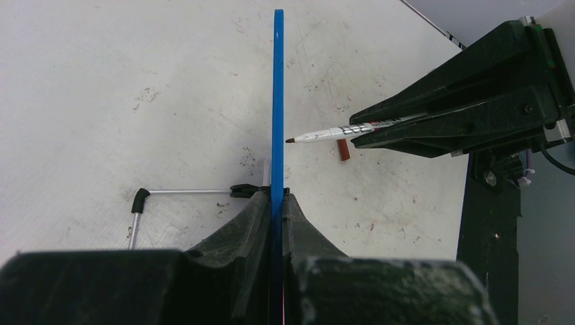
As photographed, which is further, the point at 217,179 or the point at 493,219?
the point at 493,219

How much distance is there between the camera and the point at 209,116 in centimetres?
36.8

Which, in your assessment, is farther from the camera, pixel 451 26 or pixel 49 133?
pixel 451 26

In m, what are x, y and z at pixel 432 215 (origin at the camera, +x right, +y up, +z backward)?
(0.231, -0.078, -0.458)

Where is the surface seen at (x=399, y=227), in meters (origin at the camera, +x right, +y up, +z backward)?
(0.166, -0.089, -0.426)

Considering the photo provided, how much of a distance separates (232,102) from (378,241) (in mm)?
274

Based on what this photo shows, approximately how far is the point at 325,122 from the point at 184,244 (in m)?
0.256

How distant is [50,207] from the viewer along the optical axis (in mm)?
275

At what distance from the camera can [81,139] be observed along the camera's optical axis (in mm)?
304

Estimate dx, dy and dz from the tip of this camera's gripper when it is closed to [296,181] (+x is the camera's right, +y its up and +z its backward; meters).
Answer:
(0.019, -0.003, -0.236)

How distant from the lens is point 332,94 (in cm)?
45.9

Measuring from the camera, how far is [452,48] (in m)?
0.644

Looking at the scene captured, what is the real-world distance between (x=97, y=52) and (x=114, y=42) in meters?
0.024

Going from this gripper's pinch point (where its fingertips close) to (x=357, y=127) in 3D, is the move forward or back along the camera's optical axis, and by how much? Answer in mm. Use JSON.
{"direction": "forward", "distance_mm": 83}

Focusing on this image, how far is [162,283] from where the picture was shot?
3.2cm

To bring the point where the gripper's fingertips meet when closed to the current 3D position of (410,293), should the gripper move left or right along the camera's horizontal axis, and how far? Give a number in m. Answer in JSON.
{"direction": "right", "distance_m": 0.018}

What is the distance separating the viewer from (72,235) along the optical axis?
274mm

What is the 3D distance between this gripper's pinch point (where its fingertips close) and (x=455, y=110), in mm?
143

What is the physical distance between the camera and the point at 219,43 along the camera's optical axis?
16.11 inches

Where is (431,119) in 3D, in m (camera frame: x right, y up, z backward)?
(0.104, 0.034, -0.209)

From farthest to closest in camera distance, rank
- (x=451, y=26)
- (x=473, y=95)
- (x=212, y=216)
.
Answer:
1. (x=451, y=26)
2. (x=212, y=216)
3. (x=473, y=95)

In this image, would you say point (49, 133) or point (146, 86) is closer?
point (49, 133)

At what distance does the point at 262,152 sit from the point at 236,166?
0.041m

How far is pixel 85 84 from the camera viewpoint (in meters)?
0.323

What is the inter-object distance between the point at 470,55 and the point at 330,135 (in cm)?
10.6

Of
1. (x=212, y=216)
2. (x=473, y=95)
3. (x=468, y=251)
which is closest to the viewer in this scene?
(x=473, y=95)

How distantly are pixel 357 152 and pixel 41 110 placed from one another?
0.387 m
